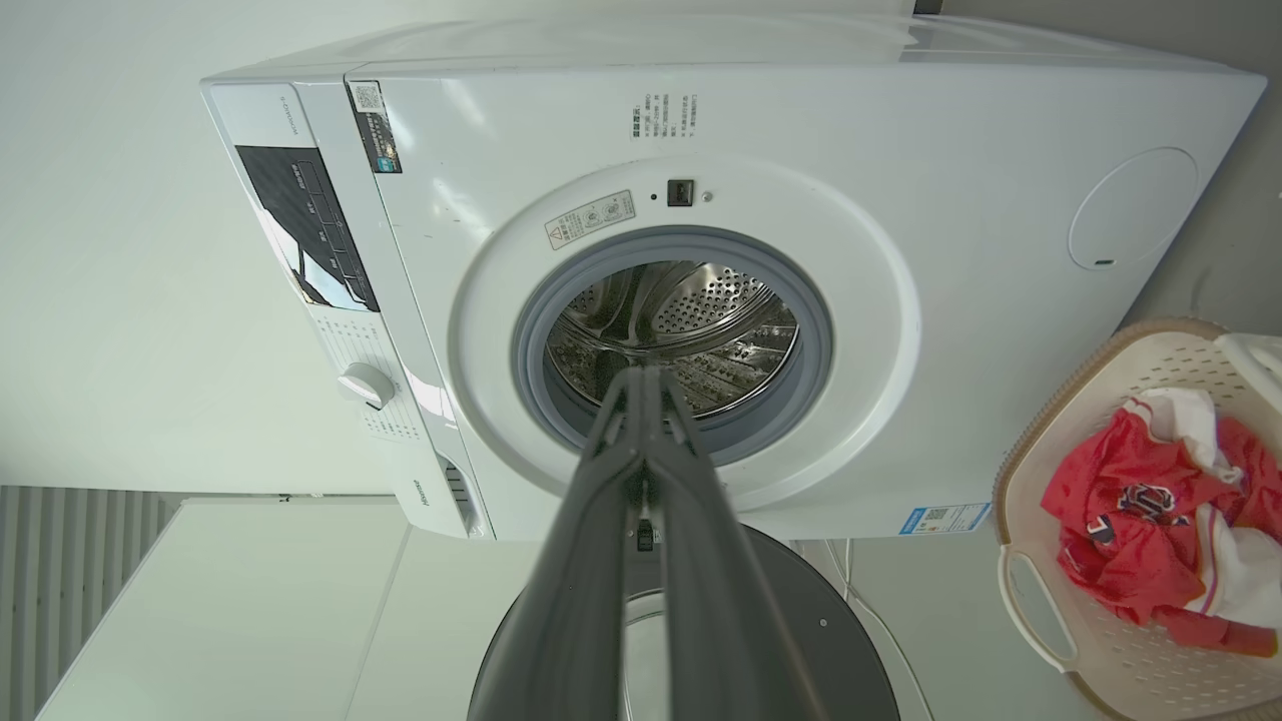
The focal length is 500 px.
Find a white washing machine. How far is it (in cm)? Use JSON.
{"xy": [838, 211], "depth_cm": 42.6}
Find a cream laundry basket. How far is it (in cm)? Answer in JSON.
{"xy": [1150, 679], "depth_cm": 39.0}
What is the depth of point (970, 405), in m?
0.554
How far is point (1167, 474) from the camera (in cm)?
39.1
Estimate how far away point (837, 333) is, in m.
0.510
